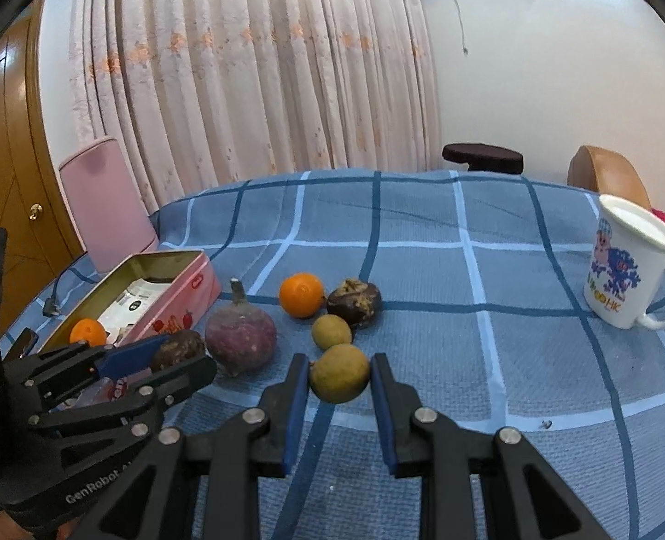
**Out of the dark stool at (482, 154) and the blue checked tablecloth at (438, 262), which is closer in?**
the blue checked tablecloth

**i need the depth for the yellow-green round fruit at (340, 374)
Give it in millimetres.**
105 millimetres

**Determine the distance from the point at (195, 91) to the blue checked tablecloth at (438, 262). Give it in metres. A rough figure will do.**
1.12 metres

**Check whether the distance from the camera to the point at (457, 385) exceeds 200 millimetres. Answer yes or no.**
no

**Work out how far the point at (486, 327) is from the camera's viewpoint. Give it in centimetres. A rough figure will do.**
18 centimetres

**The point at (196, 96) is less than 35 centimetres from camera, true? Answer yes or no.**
no

